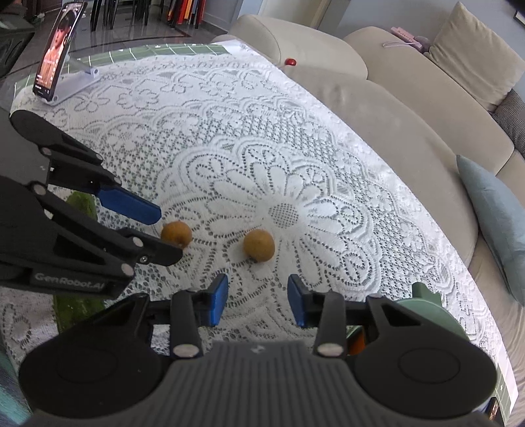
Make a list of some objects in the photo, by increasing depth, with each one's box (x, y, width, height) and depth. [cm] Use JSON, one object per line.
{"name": "brown round fruit", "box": [161, 221, 31, 28], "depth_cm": 18.3}
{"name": "brown round fruit", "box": [243, 229, 32, 33], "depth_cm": 20.0}
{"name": "beige cushion", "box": [286, 66, 192, 199], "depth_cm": 47.9}
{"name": "beige cushion", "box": [228, 15, 140, 64], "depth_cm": 62.5}
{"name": "beige sofa", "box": [220, 15, 305, 411], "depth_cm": 71.5}
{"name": "pink box", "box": [390, 27, 33, 25], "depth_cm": 80.9}

